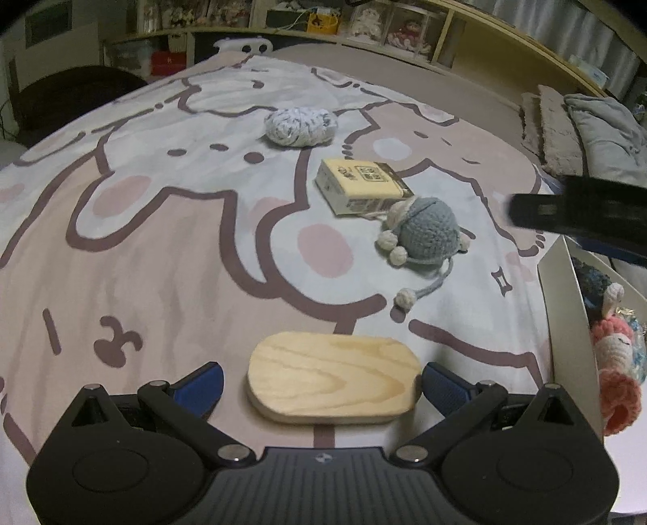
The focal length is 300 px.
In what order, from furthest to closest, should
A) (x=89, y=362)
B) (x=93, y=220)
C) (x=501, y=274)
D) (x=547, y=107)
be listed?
(x=547, y=107) > (x=501, y=274) > (x=93, y=220) > (x=89, y=362)

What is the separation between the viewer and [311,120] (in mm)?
265

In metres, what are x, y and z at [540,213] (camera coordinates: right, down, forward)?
(0.088, -0.033, 0.095)

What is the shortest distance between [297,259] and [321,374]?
90mm

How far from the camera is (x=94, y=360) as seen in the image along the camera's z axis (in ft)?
0.406

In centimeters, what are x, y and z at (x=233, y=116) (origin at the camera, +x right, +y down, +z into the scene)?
(-10.8, -21.5, 30.4)

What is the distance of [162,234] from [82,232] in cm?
6.8

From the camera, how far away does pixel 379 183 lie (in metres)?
0.233

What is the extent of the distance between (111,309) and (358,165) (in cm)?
21.7

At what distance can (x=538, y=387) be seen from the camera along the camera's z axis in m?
0.172

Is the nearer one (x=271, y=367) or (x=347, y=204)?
(x=271, y=367)

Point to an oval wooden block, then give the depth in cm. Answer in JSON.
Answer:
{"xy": [332, 378], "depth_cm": 12.9}

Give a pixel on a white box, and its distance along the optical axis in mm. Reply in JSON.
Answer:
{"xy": [566, 323], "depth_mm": 186}

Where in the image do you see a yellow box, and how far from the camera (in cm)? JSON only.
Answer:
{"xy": [362, 184], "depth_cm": 22.5}

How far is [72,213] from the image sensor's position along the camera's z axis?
17.0 centimetres

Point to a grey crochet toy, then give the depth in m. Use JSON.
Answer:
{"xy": [423, 228], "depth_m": 0.201}

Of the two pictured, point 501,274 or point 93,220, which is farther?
point 501,274

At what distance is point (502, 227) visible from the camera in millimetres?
282

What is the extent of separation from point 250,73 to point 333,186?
367 mm

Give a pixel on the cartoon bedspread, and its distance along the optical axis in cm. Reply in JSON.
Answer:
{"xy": [162, 242], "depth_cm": 17.7}

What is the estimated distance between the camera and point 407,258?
0.702 feet

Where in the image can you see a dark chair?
(73, 97)

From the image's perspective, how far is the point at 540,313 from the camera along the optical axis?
0.219 metres
